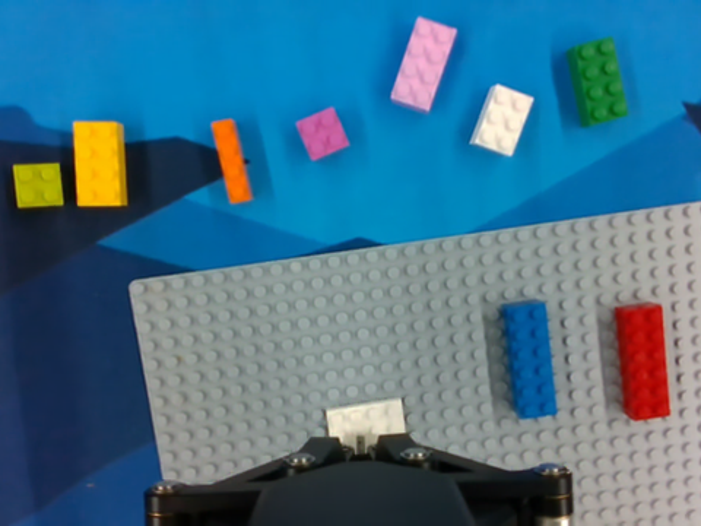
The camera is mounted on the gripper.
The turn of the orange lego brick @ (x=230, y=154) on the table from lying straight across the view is 78 degrees.
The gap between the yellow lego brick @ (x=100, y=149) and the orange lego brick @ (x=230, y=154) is 35 mm.
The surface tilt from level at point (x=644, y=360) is 20 degrees.
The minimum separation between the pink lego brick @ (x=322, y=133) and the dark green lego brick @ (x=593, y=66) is 94 mm.
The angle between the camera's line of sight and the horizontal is 83 degrees.
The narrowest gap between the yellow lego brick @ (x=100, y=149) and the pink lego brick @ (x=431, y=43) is 106 mm.
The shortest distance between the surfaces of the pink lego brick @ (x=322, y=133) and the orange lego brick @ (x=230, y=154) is 23 mm.
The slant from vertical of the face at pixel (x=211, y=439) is 89 degrees.
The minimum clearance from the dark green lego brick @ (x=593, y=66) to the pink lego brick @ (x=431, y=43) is 47 mm.
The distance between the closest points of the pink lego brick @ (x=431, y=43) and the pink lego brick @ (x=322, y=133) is 22 mm.
